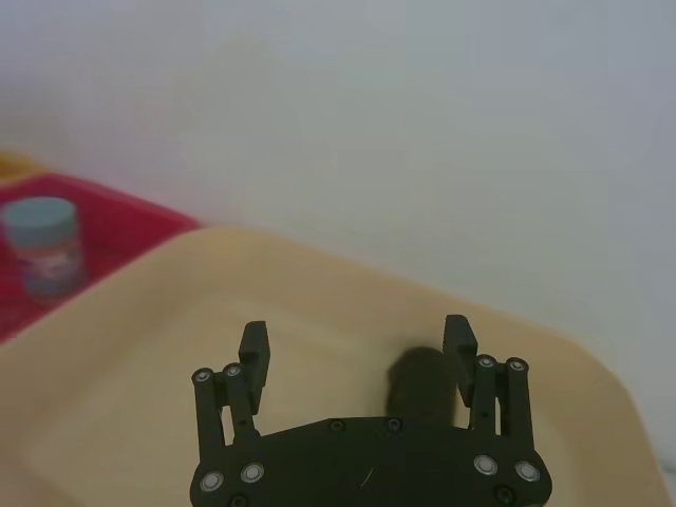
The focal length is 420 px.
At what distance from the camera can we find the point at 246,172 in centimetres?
35.4

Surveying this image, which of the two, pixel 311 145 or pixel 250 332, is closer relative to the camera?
pixel 250 332

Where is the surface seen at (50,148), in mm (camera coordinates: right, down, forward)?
(-290, -105, 412)

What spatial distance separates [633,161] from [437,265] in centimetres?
14.7

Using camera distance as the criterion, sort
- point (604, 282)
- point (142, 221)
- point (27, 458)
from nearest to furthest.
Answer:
point (27, 458) → point (604, 282) → point (142, 221)

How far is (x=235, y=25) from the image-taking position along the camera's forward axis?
0.297 meters

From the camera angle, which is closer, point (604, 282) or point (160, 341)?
point (604, 282)

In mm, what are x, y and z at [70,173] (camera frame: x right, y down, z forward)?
(-273, -81, 416)

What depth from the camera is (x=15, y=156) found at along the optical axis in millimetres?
422

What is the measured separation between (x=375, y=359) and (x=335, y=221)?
4.85 inches

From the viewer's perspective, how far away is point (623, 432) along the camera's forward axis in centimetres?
27.2

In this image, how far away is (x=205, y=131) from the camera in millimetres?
348

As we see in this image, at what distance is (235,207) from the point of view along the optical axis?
14.73 inches

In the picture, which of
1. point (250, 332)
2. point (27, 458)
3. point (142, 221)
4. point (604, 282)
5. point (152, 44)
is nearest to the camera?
point (250, 332)

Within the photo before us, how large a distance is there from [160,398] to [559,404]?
0.976 feet

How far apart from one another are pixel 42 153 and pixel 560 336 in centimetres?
50.5

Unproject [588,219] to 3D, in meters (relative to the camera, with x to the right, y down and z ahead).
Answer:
(0.165, -0.023, 0.273)

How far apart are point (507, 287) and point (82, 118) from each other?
40.4cm

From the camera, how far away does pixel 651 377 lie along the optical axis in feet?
1.048

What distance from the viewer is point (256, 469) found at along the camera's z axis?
4.11 inches

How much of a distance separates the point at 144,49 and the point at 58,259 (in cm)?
18.1

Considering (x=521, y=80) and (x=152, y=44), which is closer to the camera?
(x=521, y=80)

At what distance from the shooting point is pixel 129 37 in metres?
0.329
